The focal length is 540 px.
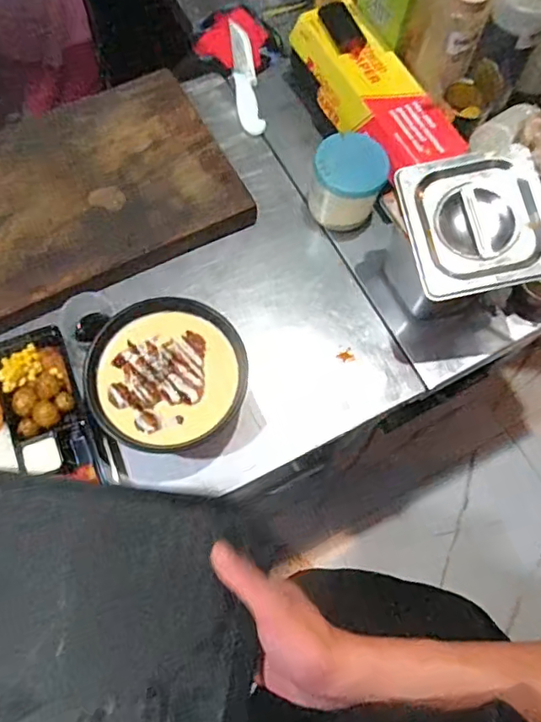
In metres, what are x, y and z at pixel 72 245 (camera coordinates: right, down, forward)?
(-0.277, -0.162, 0.755)

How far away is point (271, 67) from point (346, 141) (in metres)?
0.26

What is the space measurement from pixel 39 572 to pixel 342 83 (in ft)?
2.47

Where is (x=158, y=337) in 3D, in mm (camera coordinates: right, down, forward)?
(-140, -29, 680)

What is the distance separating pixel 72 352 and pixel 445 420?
3.550 feet

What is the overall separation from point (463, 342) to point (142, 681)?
590 millimetres

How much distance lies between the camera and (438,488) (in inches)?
57.76

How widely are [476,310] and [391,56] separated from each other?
1.302 feet

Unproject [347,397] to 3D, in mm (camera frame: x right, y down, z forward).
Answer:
(106, 50, 743)

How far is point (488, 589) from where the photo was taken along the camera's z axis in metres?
1.43

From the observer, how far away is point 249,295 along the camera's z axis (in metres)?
0.78

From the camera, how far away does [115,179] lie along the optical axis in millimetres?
789

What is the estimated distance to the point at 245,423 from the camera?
0.71m

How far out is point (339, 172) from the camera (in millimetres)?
742

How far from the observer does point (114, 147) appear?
0.80 metres

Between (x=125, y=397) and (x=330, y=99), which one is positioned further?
(x=330, y=99)

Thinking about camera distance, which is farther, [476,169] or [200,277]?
[200,277]

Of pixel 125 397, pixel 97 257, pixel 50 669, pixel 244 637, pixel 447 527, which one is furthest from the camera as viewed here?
pixel 447 527

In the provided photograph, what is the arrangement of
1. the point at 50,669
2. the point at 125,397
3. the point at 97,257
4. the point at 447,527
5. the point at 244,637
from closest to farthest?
1. the point at 50,669
2. the point at 244,637
3. the point at 125,397
4. the point at 97,257
5. the point at 447,527

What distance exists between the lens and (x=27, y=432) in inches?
26.14

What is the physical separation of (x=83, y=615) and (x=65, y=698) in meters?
0.06

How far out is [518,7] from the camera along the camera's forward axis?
69.7 cm
